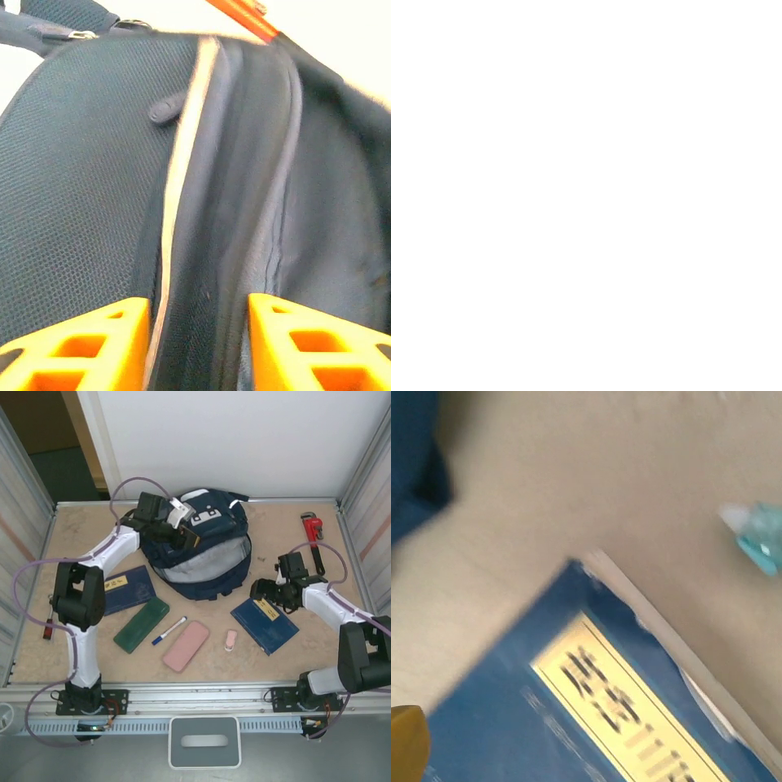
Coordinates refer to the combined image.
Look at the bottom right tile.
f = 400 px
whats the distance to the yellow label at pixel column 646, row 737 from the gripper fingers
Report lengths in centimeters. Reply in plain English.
Something like 4.1 cm.
